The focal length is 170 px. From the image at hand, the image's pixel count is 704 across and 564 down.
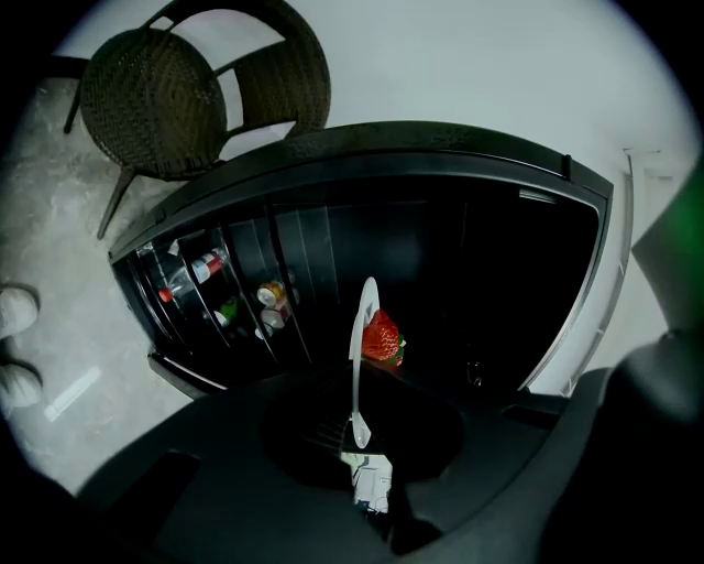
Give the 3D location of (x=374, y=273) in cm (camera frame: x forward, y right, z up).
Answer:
(42.4, 5.6, 1.8)

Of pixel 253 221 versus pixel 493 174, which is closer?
pixel 493 174

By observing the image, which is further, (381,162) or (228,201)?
(228,201)

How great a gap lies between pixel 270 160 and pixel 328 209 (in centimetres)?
29.6

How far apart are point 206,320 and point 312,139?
61.1 centimetres

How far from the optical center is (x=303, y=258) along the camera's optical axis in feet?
1.326

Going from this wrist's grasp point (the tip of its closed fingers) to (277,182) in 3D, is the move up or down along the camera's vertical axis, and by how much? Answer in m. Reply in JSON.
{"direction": "up", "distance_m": 0.119}

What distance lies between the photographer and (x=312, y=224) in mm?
363

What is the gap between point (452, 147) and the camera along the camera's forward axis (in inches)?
2.84

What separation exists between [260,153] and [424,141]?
10.3 cm

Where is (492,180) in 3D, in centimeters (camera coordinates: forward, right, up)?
(7.8, 8.9, 6.5)

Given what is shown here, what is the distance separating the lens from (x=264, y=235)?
0.402 metres

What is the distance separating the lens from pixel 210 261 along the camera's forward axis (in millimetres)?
386

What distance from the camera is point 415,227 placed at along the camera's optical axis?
37.0 cm

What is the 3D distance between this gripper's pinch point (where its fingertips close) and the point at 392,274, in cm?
33.5

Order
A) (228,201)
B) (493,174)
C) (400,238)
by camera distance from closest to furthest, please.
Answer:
(493,174)
(228,201)
(400,238)

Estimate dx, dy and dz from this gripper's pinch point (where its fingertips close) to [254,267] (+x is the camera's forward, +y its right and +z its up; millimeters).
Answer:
(335, -296, 93)

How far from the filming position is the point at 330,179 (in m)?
0.092

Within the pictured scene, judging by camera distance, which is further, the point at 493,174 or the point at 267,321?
the point at 267,321

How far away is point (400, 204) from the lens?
0.352m

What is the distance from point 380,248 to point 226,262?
46.9cm

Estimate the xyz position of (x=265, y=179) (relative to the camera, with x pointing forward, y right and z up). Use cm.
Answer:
(9.5, -5.9, 6.9)

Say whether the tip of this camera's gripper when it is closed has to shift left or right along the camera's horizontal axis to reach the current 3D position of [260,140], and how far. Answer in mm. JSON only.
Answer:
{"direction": "left", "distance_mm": 293}

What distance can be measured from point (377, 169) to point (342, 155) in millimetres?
22

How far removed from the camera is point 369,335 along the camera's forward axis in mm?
125

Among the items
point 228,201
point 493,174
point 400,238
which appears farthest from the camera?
point 400,238

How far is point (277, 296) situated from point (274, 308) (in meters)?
0.035
